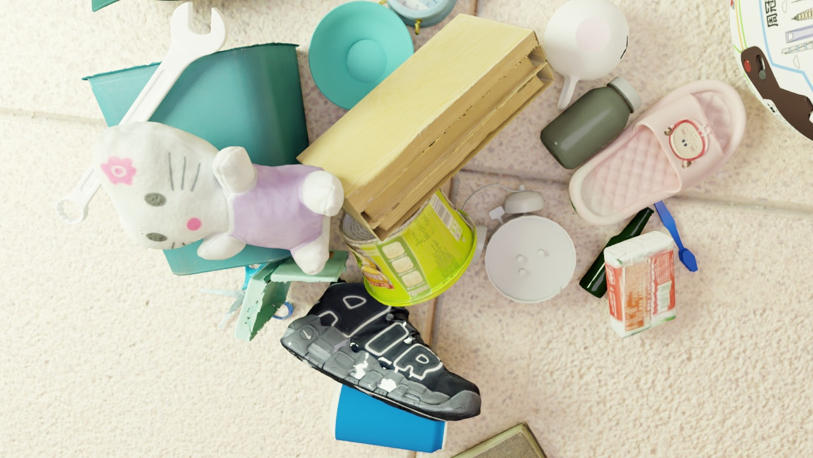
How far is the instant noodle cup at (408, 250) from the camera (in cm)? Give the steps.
Edge pixels: (354, 259), (475, 228)
True size parallel to the image plane ≈ 14.1 cm
Size in the image = sqrt((475 - 354)^2 + (259 - 228)^2) = 125 px
Focal length ≈ 580 px
Distance from the camera = focal length * true size / size in the image = 580 * 14.1 / 125 = 65.4 cm
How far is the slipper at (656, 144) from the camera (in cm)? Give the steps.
Edge pixels: (578, 213), (739, 95)
True size parallel to the image plane ≈ 22.9 cm
Size in the image = sqrt((739 - 578)^2 + (213 - 95)^2) = 200 px
Distance from the camera = focal length * true size / size in the image = 580 * 22.9 / 200 = 66.4 cm
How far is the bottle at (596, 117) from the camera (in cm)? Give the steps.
Edge pixels: (551, 155), (634, 88)
True size parallel to the image plane ≈ 12.2 cm
Size in the image = sqrt((634 - 551)^2 + (155 - 88)^2) = 107 px
Distance from the camera = focal length * true size / size in the image = 580 * 12.2 / 107 = 66.1 cm
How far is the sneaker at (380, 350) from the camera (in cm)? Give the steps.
Edge pixels: (308, 312), (481, 411)
True size parallel to the image plane ≈ 24.0 cm
Size in the image = sqrt((481 - 308)^2 + (411 - 312)^2) = 199 px
Distance from the camera = focal length * true size / size in the image = 580 * 24.0 / 199 = 69.9 cm
